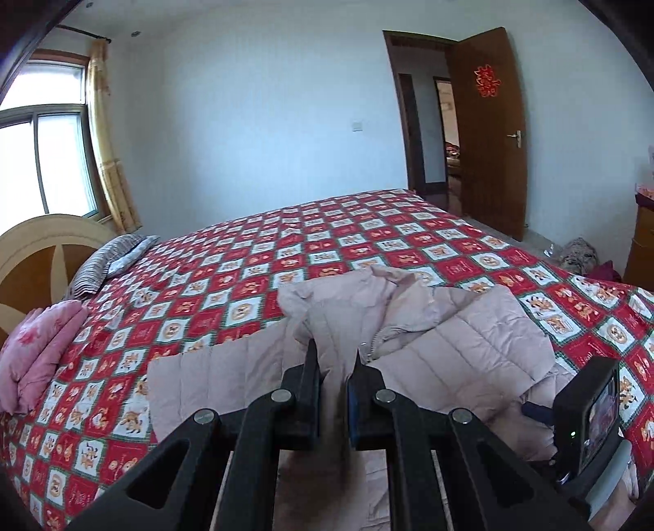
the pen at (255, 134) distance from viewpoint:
not in this picture
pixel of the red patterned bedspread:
(368, 245)
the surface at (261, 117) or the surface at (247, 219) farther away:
the surface at (261, 117)
